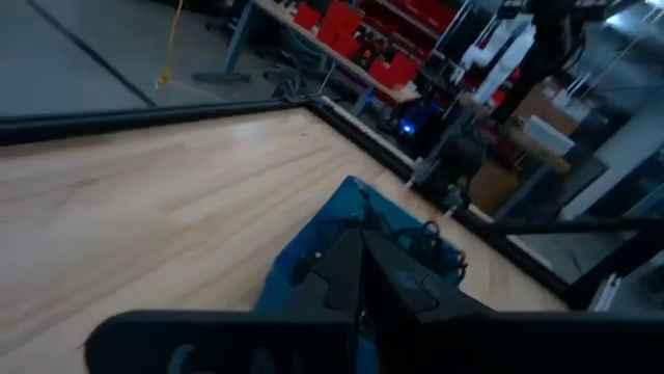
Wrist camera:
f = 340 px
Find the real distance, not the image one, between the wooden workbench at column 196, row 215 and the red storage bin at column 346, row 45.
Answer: 2.244m
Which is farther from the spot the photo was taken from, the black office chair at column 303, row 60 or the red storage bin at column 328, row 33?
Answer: the black office chair
